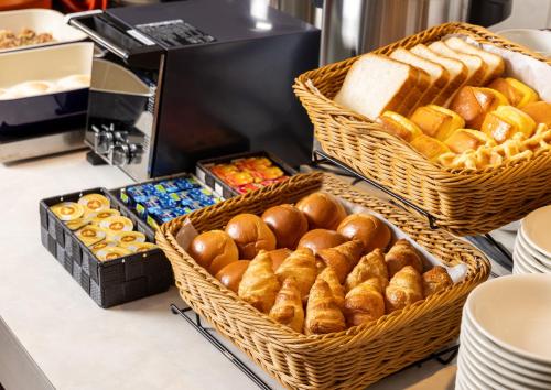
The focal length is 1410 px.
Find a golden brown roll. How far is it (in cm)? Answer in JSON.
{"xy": [259, 283], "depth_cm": 173.8}
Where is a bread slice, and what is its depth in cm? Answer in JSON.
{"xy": [376, 85], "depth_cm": 187.3}
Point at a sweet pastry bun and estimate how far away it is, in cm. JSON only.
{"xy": [250, 235], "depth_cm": 187.3}
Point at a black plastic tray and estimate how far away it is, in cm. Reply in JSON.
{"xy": [109, 271], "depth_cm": 190.8}
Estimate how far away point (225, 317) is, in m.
1.75
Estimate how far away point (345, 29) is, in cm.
220.9
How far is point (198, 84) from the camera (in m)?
2.16
